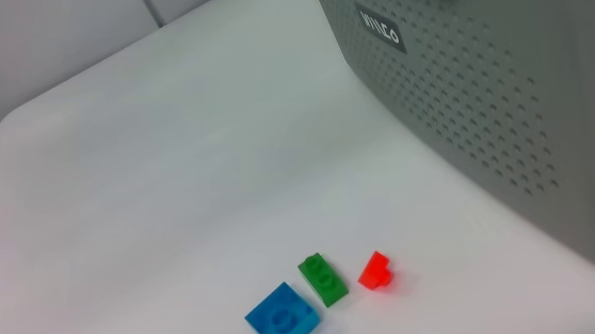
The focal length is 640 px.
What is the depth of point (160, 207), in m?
0.513
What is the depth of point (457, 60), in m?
0.317
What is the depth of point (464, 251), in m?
0.366
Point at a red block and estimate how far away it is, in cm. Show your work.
Location: (375, 270)
Opposite edges: (369, 288), (387, 257)
Size in the image = √((387 − 369)² + (288 − 257)²) = 36 px
Actual size ≈ 2.0 cm
Depth = focal length × actual size / size in the image = 640 × 2.0 / 36 = 35.6 cm
